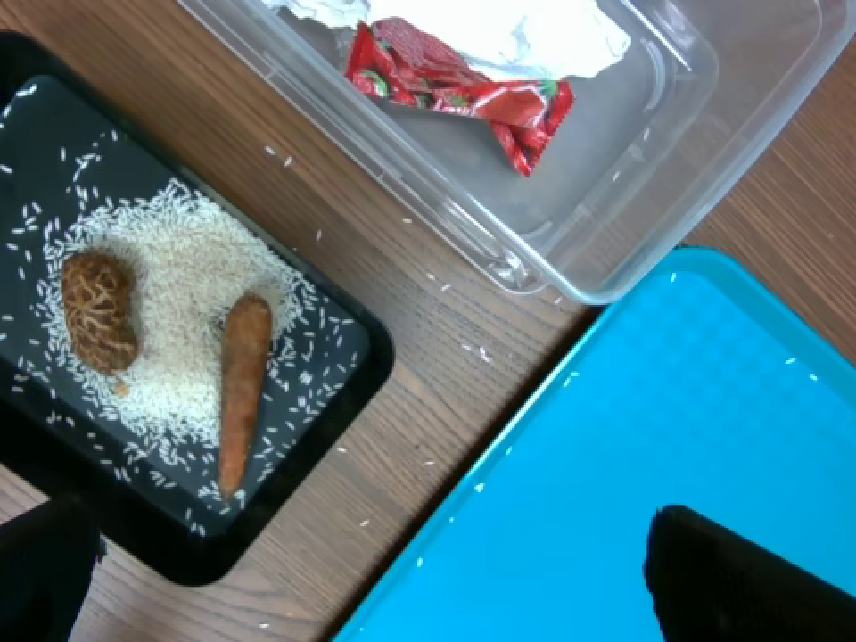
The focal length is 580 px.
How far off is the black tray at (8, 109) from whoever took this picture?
That's 0.316 meters.
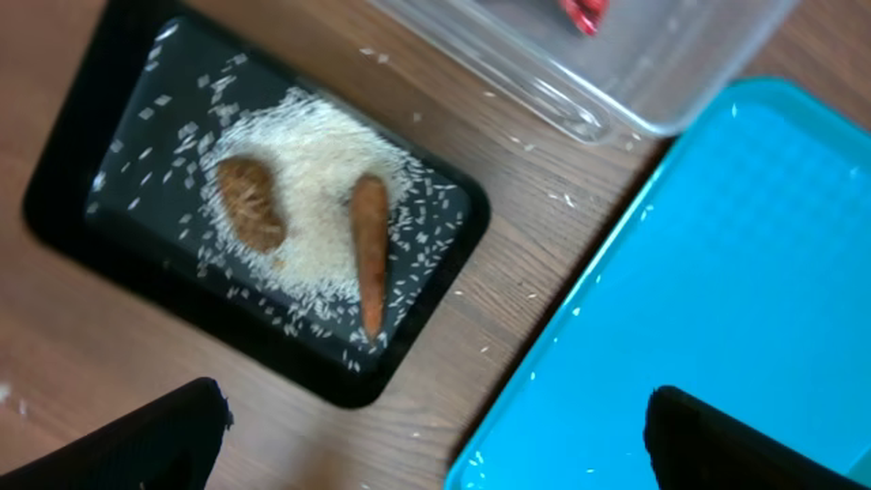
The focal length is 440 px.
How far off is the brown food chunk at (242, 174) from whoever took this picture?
That's 0.292 meters.
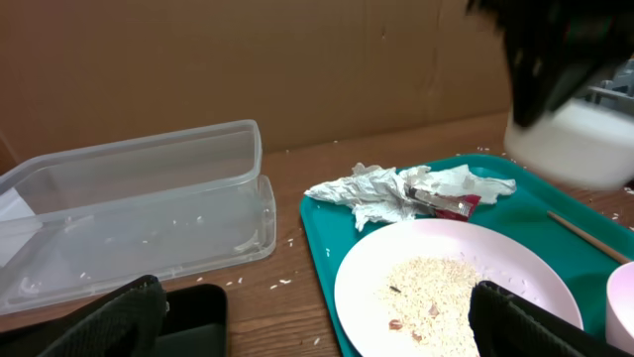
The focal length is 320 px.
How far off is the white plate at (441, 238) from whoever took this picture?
That's 0.329 meters.
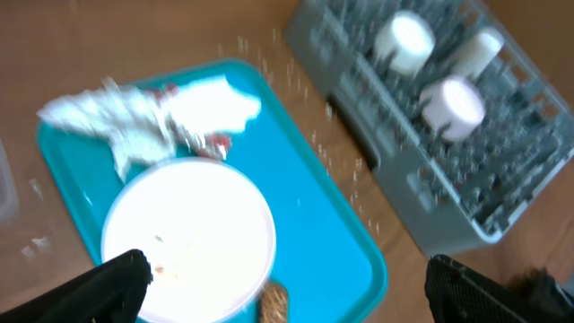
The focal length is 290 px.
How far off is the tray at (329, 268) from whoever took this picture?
That's 0.392 meters.
